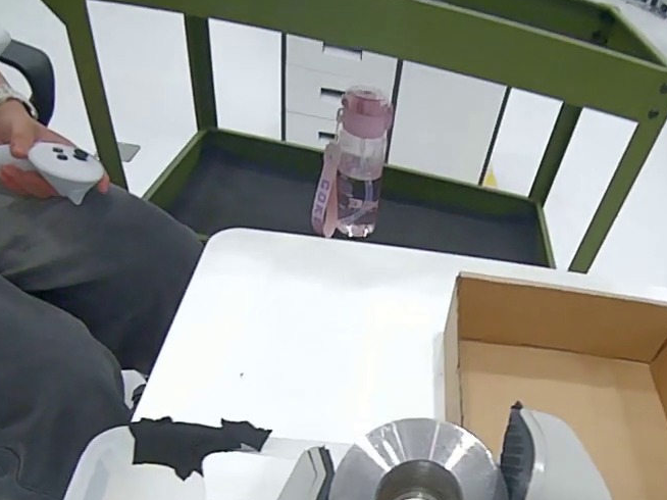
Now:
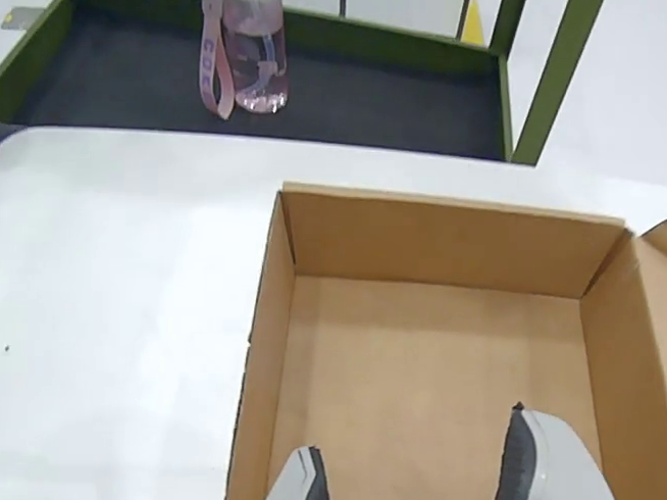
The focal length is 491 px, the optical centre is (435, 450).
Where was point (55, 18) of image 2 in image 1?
[191, 154]
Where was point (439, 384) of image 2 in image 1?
[559, 416]
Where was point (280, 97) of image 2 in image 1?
[370, 226]
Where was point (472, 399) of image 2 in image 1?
[585, 427]
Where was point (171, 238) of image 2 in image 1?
[351, 310]
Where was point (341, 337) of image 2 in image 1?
[485, 381]
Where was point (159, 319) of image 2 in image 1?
[350, 364]
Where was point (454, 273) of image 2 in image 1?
[561, 342]
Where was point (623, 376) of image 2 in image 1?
out of view
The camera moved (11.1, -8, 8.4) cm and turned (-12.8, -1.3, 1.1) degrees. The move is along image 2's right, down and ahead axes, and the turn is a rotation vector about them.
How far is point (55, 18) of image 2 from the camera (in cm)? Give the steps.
In image 1: (191, 154)
Lens distortion: too large to triangulate
Depth by eye ≈ 64.4 cm
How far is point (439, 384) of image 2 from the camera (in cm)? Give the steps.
In image 1: (559, 416)
Lens distortion: small
Corrected for the turn = (559, 416) rotated by (12.8, 1.3, -1.1) degrees = (575, 299)
Disparity in x = 575 - 439 = 136 px
Pixels from centre = 575 - 435 = 140 px
Depth = (focal length · move right - pixels from centre · move ahead) / disparity = (491 · 11.1 - 140 · 8.4) / 136 = (5450.1 - 1176) / 136 = 4274.1 / 136 = 31.4 cm
